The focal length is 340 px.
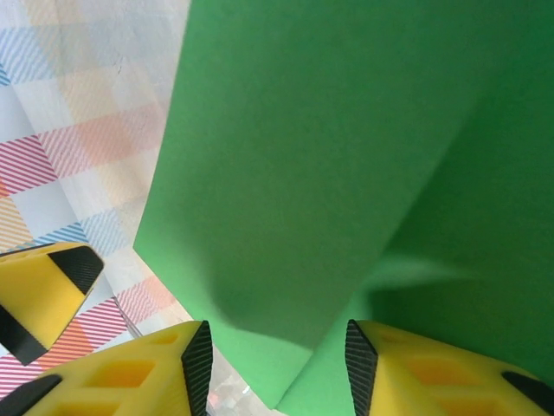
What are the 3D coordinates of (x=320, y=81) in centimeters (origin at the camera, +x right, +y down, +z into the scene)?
(1.0, -2.6, 7.1)

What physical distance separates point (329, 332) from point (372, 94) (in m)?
0.073

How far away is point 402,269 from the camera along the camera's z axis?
0.077 meters

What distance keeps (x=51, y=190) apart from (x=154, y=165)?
22.38 inches

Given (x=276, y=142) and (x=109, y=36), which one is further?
(x=109, y=36)

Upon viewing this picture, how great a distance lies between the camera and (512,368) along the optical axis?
64mm

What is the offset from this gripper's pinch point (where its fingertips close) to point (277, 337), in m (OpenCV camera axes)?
(0.000, 0.011, 0.028)

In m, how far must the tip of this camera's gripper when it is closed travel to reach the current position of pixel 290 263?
0.021

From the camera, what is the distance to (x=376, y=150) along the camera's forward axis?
0.069m

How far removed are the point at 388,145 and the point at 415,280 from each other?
3.1 centimetres

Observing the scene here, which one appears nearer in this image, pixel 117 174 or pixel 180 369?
pixel 180 369

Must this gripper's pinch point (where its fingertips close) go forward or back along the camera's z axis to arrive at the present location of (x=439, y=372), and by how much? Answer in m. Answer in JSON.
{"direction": "back", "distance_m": 0.023}

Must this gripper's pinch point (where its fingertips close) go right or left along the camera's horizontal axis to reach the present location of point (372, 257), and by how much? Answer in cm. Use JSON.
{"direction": "right", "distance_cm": 2.3}

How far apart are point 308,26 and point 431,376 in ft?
0.248

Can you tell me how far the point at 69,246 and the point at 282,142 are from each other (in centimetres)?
15.2

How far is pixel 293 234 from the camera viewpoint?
0.310 ft

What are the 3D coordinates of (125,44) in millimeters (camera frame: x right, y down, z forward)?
(-63, -70, 144)

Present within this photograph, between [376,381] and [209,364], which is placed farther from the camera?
[209,364]

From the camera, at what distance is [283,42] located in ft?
0.235

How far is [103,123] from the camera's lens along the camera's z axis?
0.219 m

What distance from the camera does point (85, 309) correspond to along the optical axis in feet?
2.239

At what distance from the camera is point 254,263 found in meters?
0.110

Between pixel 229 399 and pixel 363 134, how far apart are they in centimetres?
26.3

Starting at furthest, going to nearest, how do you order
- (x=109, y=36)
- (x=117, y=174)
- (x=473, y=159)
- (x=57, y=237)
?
(x=57, y=237) → (x=117, y=174) → (x=109, y=36) → (x=473, y=159)

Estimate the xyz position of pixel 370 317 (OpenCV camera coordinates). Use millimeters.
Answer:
(26, 29, 92)

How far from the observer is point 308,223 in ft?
0.294

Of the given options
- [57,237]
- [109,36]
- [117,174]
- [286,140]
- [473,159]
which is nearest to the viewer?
[473,159]
